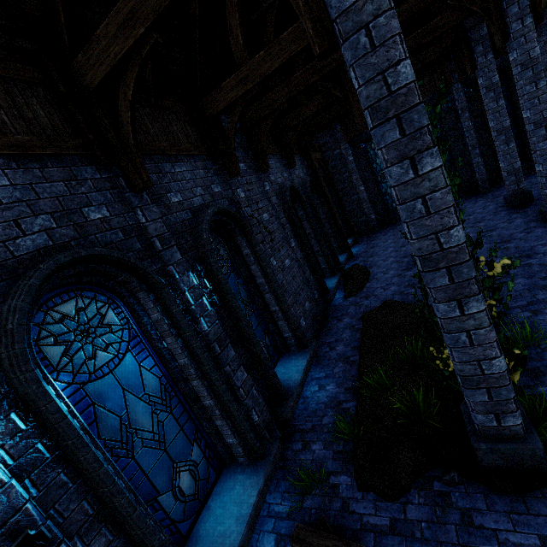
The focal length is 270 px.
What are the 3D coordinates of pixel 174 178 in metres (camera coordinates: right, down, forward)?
(-1.84, -1.77, 5.09)

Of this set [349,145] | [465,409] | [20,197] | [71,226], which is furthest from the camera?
[349,145]

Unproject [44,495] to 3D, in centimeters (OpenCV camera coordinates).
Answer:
(-202, 195, 241)

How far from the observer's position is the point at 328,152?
677 inches

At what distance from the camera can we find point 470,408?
3.41m

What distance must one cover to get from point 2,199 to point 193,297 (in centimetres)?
253

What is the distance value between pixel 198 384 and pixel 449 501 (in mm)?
3631

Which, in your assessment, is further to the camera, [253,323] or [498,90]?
[498,90]

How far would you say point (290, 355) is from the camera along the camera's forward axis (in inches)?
277

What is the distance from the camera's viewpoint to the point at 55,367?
3.07 meters

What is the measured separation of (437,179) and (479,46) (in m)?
11.8

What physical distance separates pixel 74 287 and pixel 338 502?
4738mm

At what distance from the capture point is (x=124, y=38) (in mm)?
3242

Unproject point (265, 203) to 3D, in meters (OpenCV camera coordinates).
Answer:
(-0.24, -2.08, 8.15)

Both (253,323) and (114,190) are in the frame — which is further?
(253,323)

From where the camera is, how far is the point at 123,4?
122 inches

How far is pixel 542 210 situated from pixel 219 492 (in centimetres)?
1184

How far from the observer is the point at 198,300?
4.59 m

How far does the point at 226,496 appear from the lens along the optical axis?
4137 mm

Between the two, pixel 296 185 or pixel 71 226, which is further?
pixel 296 185

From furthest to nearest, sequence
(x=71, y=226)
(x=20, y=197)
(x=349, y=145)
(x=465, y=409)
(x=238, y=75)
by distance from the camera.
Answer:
(x=349, y=145) → (x=238, y=75) → (x=465, y=409) → (x=71, y=226) → (x=20, y=197)

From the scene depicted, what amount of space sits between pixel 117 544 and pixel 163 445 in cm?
113

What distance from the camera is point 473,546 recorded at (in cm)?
300
